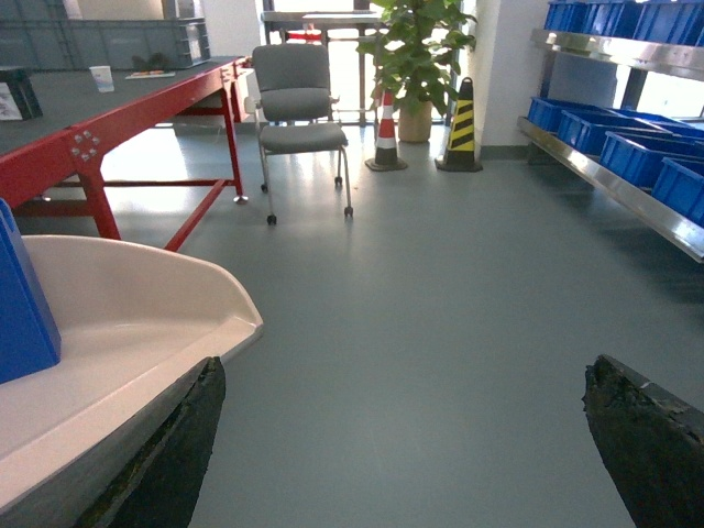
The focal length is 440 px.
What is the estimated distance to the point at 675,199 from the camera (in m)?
1.80

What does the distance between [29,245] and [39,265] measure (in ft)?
0.04

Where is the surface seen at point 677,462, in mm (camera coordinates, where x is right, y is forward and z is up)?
(52, 71, -31)

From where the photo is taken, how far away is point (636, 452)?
8.0 cm

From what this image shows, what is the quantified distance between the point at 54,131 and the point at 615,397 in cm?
143.5

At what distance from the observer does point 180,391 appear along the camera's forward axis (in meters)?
0.08

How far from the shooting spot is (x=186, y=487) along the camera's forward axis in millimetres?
82

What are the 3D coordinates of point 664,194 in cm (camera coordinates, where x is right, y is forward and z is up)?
(130.5, 187.3, 33.4)

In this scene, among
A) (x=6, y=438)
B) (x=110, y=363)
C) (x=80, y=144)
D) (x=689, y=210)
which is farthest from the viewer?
(x=689, y=210)

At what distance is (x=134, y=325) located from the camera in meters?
0.25

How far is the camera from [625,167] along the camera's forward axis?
212.1cm

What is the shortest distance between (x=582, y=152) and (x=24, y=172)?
2.57 meters

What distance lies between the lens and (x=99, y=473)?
6.5 cm

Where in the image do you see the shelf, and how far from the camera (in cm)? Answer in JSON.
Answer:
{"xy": [627, 191], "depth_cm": 203.2}

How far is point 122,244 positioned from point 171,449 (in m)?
0.21

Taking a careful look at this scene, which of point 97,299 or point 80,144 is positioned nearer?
point 97,299

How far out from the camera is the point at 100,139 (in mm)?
1300

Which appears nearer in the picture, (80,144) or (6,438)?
(6,438)
